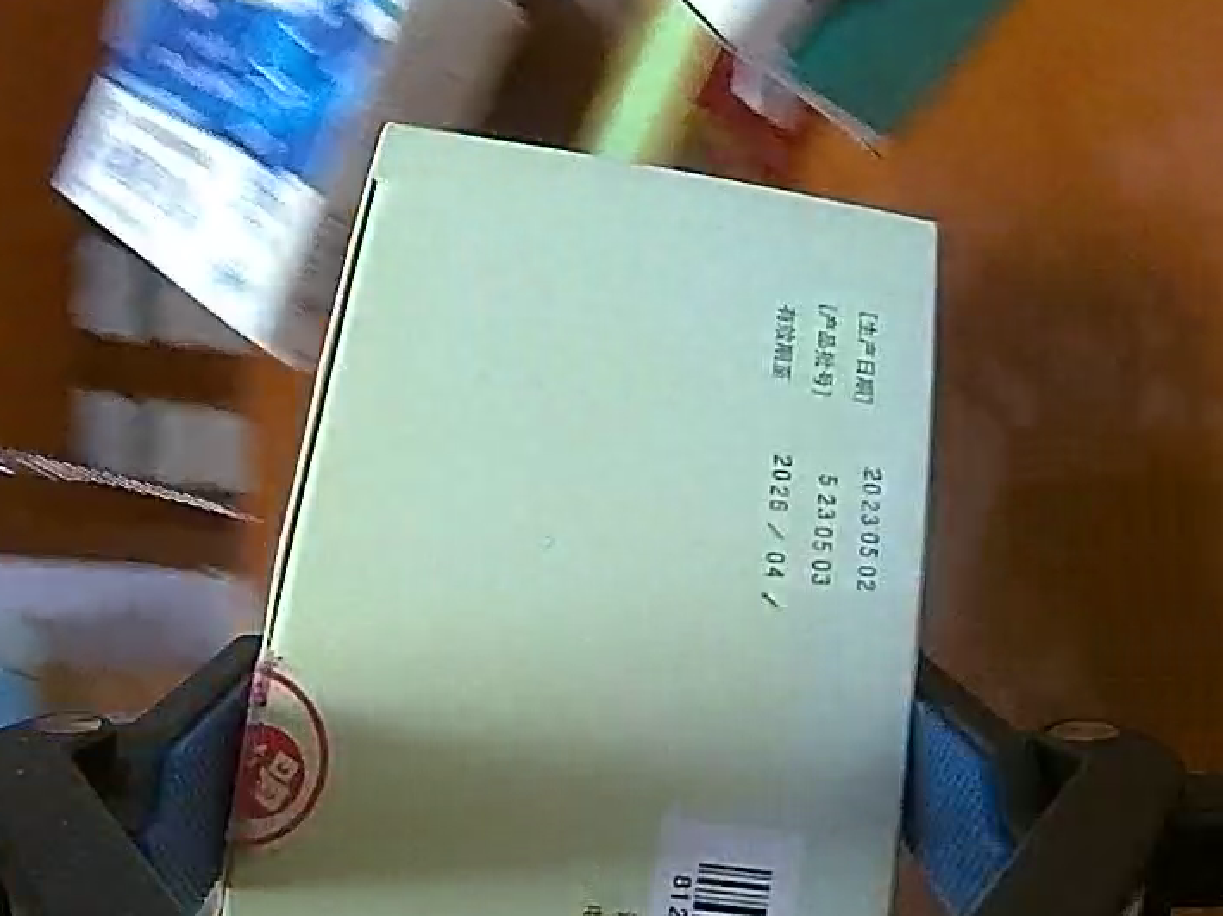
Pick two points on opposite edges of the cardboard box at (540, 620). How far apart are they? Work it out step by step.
Actual size ≈ 6.2 cm
Edge pixels: (275, 578), (910, 679)
Size in pixels = √((910 - 275)² + (679 - 578)²) = 643 px
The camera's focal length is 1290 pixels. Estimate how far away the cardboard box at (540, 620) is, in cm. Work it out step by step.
Depth = focal length · actual size / size in pixels = 1290 · 6.2 / 643 = 12.4 cm
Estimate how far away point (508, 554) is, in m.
0.123
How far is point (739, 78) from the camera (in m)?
0.269
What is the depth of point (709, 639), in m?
0.121
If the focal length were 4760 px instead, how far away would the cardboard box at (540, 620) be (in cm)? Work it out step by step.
Depth = focal length · actual size / size in pixels = 4760 · 6.2 / 643 = 45.9 cm
